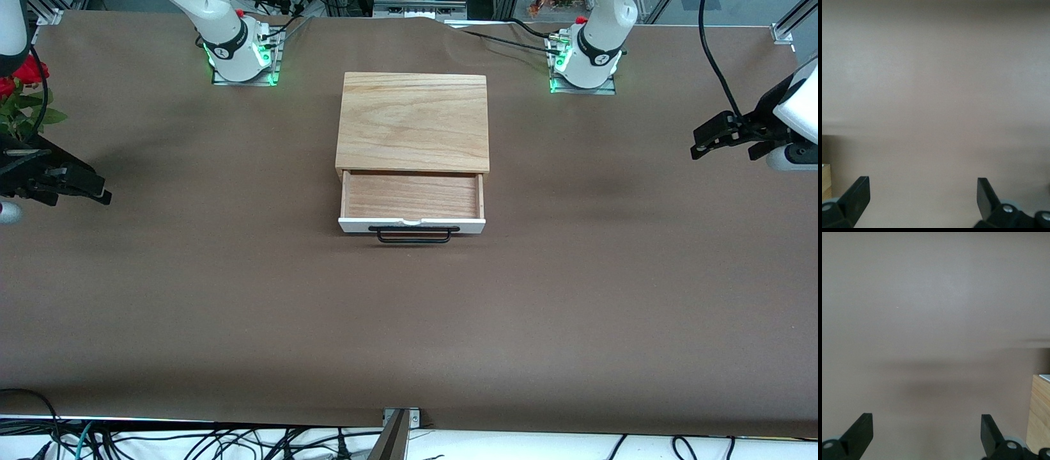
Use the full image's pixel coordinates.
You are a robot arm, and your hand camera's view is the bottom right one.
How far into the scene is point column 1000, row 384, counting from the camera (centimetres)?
around 62.3 centimetres
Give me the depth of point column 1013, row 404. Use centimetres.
around 63.4 centimetres
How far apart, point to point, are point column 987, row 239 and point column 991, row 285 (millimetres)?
around 134 millimetres
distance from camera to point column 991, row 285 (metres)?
around 0.571 metres
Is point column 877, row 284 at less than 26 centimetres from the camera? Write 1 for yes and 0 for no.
0
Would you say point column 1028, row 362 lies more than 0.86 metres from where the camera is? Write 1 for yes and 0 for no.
0
